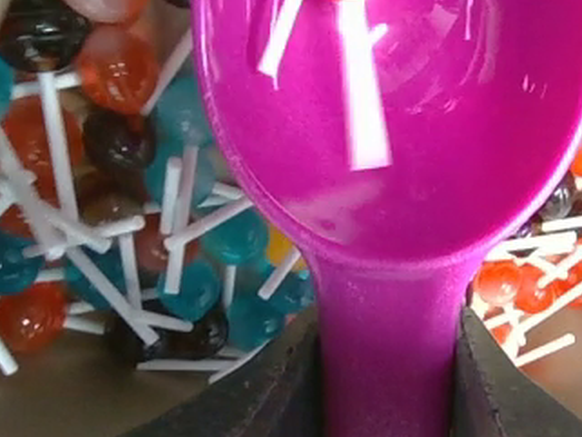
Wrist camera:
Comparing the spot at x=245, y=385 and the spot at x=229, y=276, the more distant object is the spot at x=229, y=276.
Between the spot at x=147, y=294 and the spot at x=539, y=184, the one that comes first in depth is the spot at x=539, y=184.
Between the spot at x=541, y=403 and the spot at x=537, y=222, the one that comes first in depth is the spot at x=541, y=403.
